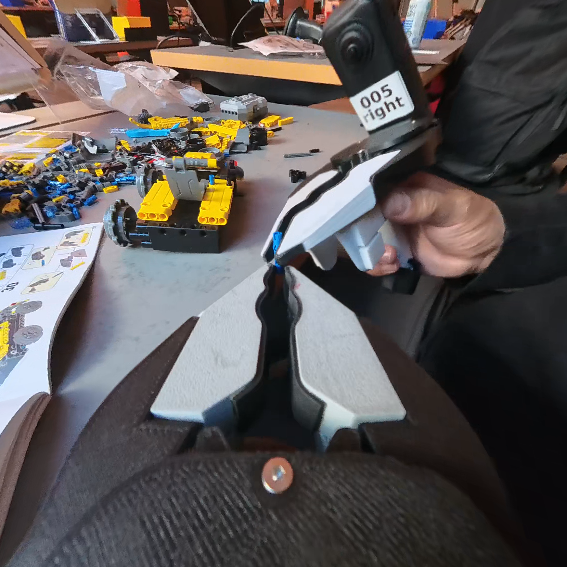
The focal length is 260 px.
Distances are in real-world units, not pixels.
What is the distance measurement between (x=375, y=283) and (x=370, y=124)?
0.478ft

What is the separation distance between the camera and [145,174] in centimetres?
27.0

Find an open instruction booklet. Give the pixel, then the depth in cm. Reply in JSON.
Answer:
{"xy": [12, 304], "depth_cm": 17.3}

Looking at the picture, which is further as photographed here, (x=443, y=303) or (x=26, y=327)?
(x=443, y=303)

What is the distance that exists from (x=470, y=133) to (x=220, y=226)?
947 millimetres

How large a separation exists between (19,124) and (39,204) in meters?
0.402

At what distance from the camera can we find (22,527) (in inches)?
4.02

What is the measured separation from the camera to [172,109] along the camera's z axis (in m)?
0.602

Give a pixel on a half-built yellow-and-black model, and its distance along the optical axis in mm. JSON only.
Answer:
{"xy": [181, 213], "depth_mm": 230}

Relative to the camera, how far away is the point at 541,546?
0.105 metres

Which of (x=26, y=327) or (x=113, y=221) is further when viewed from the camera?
(x=113, y=221)

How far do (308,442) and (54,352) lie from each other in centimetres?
16.3

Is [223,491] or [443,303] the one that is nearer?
[223,491]

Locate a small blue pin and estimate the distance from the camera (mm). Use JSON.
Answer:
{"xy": [276, 247], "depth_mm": 144}

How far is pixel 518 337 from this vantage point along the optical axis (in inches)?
5.98

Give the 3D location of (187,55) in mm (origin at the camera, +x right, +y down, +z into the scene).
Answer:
(-256, -607, 719)

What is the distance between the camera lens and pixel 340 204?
142 millimetres

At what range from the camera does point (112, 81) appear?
0.459 m

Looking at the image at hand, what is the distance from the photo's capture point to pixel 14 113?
1.850 ft

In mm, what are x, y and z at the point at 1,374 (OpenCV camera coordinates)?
(-152, 49, 138)
